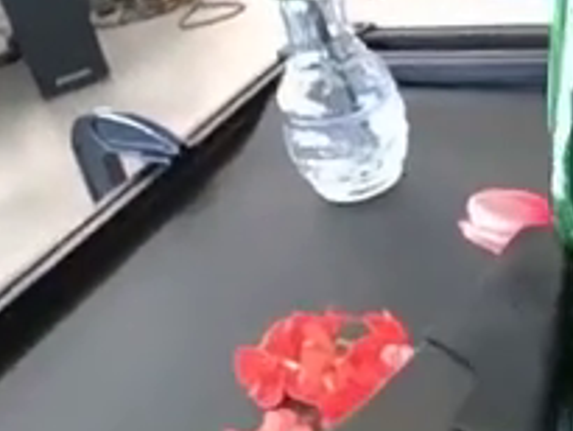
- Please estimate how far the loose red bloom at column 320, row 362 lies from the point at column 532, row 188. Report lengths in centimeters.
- Approx. 19.7 centimeters
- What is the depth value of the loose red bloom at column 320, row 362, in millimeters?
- Approx. 368 millimeters
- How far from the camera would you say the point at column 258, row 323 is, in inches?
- Approx. 18.7 inches
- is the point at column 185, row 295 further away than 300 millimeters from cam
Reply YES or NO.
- YES
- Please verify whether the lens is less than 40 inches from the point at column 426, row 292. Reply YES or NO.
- YES
